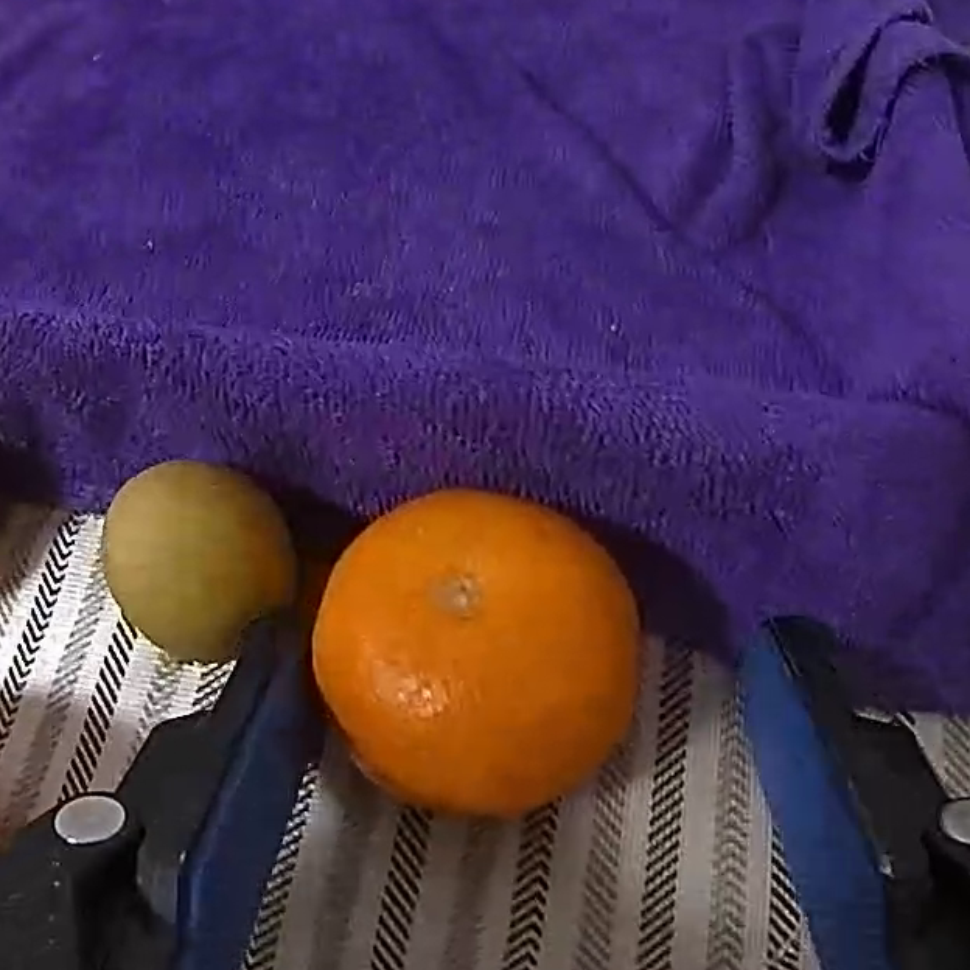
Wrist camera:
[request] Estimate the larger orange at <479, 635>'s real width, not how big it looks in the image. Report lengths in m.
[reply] 0.037 m
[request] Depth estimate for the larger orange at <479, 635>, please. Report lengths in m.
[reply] 0.100 m
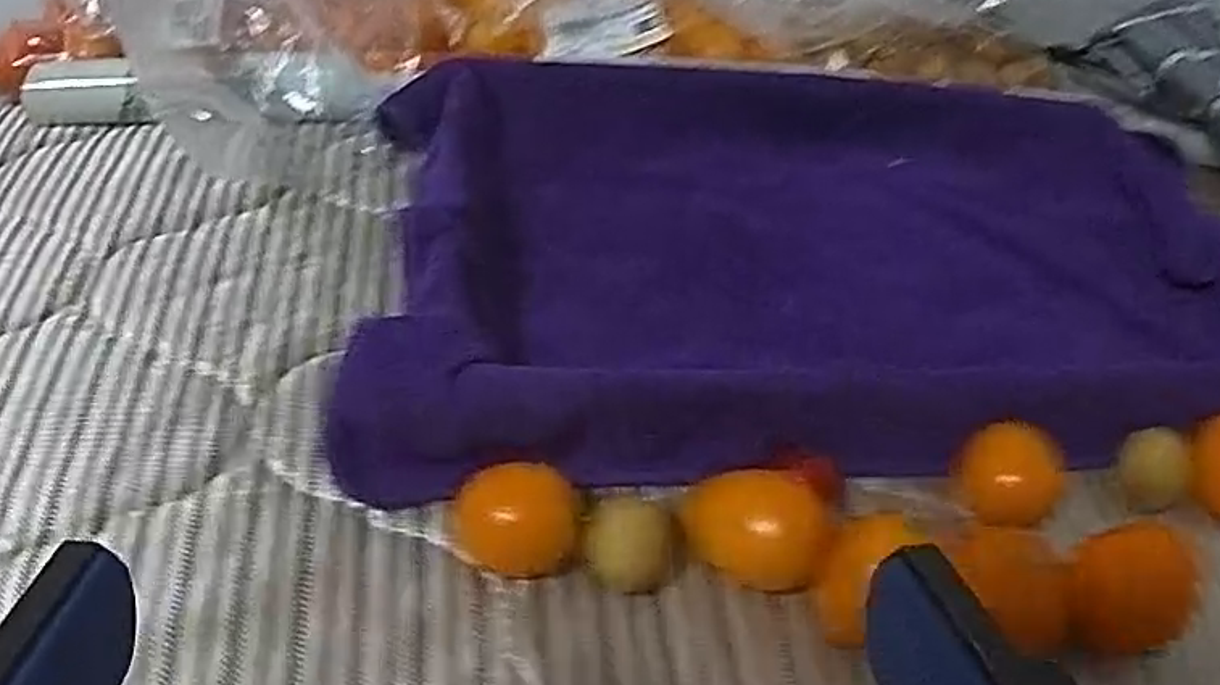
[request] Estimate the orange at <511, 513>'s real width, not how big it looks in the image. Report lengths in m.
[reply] 0.033 m
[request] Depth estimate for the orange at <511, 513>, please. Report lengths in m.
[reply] 0.248 m
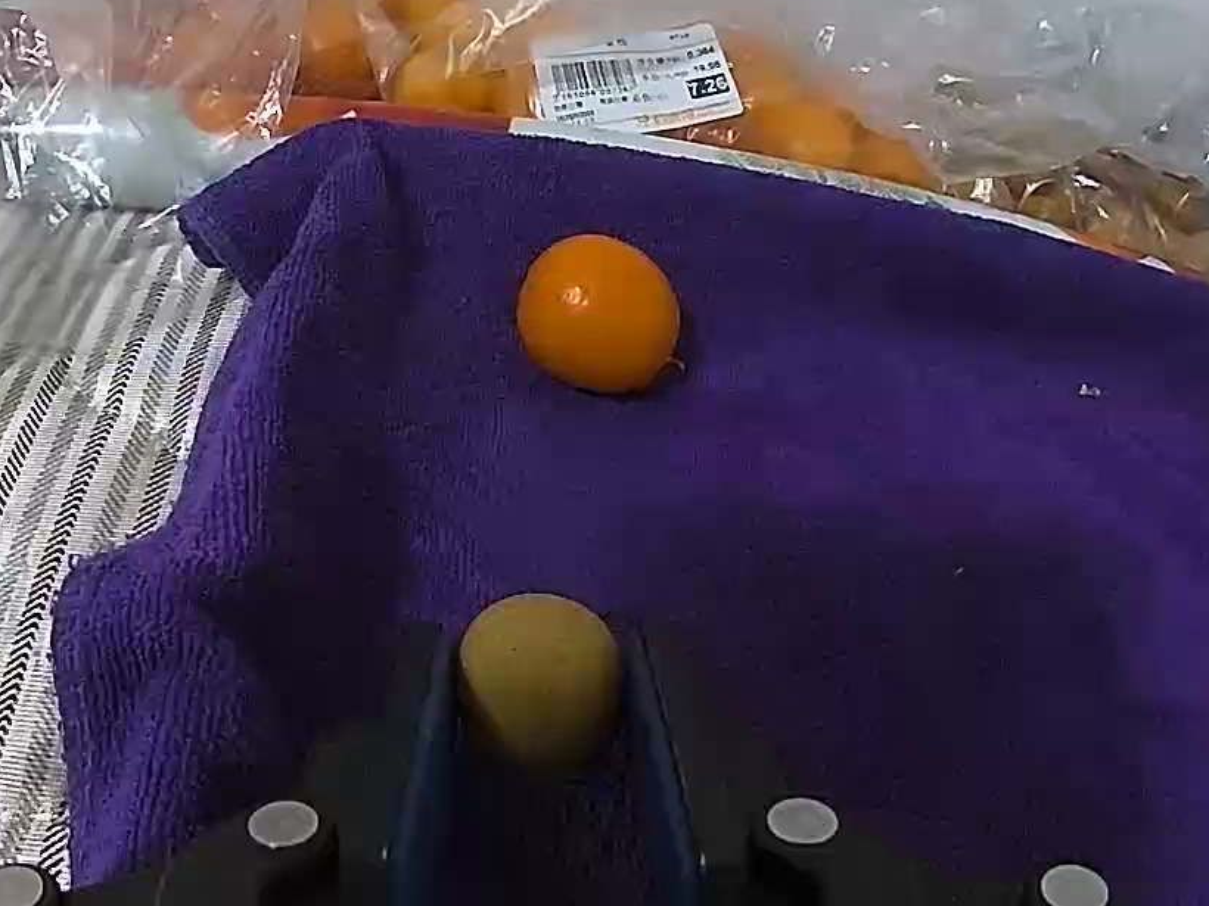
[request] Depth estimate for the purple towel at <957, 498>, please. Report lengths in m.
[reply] 0.185 m
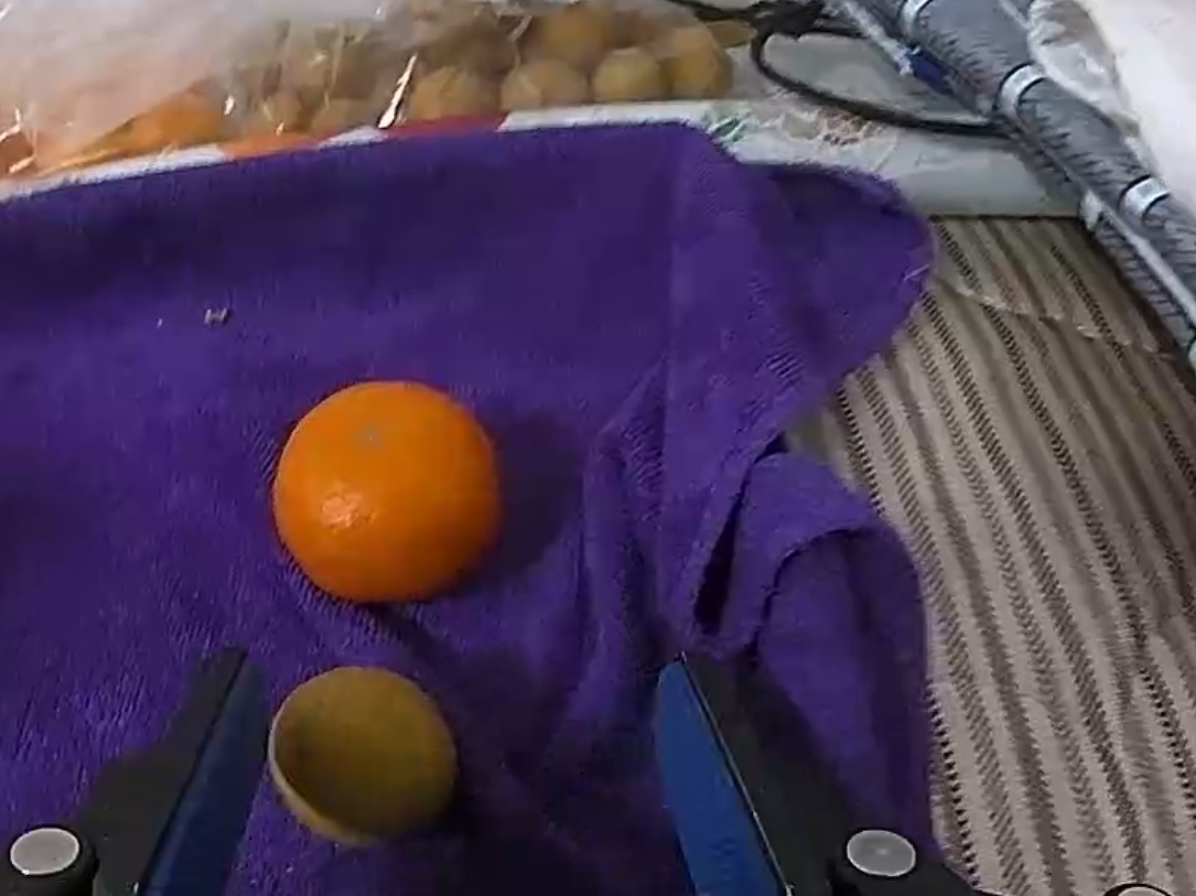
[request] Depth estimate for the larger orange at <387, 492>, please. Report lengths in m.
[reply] 0.151 m
